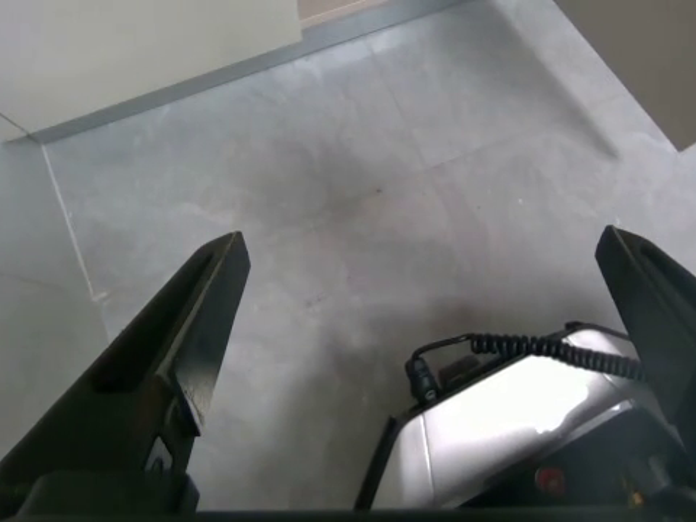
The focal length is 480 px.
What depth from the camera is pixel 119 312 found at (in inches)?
28.53

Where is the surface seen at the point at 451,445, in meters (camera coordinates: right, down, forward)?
(0.102, 0.181, 0.454)

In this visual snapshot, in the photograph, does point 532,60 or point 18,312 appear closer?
point 18,312

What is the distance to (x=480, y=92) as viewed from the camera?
0.795m

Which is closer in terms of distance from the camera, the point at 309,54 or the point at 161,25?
the point at 161,25

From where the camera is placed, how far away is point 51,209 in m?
0.697

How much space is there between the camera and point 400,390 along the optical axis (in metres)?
0.681

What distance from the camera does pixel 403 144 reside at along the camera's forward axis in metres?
0.777

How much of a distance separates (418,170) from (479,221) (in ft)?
0.421

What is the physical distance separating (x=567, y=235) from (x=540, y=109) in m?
0.227

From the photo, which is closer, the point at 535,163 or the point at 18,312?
the point at 18,312

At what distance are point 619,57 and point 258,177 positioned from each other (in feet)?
1.901

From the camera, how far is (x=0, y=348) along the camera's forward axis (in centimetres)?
49.9

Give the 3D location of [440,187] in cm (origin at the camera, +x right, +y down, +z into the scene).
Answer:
(15.0, -11.8, 75.7)

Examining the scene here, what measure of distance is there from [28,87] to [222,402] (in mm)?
464

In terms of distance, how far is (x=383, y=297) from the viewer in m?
0.715

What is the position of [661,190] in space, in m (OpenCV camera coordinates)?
(0.532, -0.120, 0.755)

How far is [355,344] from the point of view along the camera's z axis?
2.299ft

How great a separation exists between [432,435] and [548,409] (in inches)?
4.75

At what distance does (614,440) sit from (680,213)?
0.490 metres

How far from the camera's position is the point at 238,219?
2.487 feet
